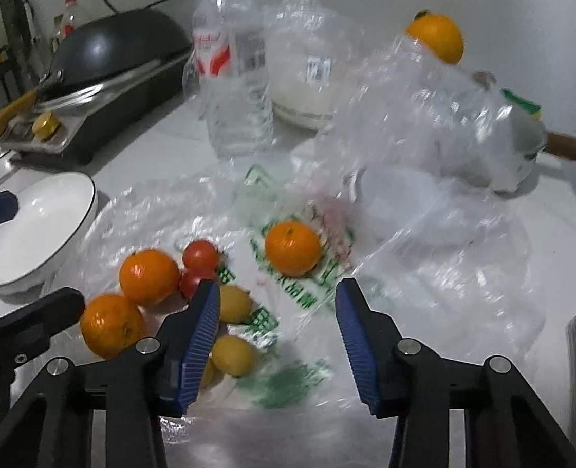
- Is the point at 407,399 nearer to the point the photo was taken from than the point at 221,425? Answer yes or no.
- yes
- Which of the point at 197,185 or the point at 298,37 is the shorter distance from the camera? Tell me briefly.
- The point at 197,185, it seems.
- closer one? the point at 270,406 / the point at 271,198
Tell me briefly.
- Closer: the point at 270,406
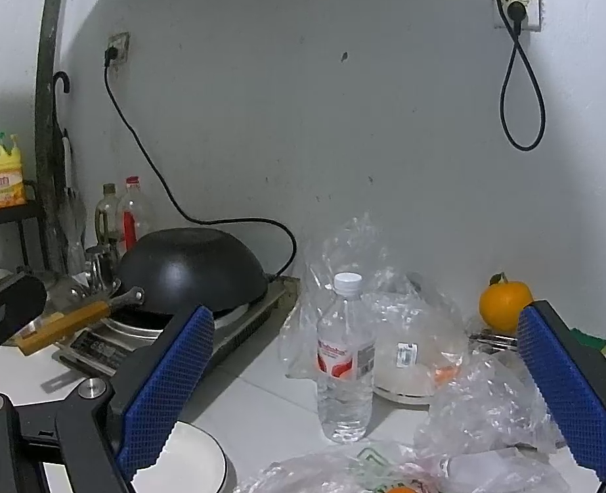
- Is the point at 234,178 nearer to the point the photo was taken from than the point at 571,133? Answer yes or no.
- no
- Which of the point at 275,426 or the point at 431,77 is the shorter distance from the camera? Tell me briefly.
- The point at 275,426, it seems.
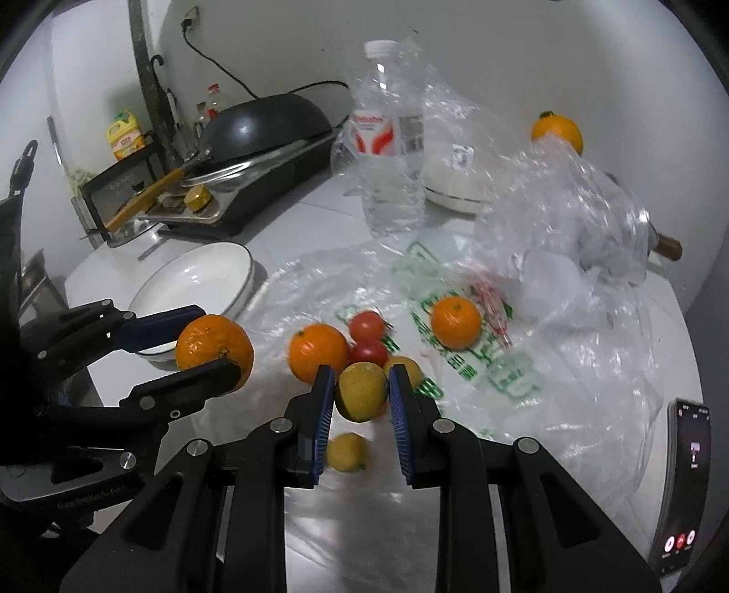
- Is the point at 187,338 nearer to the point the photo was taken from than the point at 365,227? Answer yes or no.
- yes
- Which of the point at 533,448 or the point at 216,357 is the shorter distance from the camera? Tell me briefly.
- The point at 533,448, it seems.
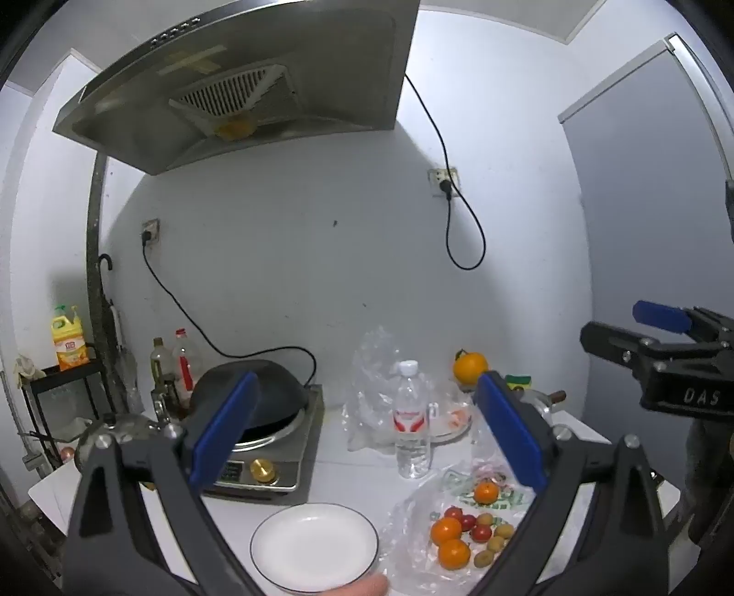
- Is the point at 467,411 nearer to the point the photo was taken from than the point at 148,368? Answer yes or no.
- yes
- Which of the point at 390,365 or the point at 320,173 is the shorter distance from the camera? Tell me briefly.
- The point at 390,365, it seems.
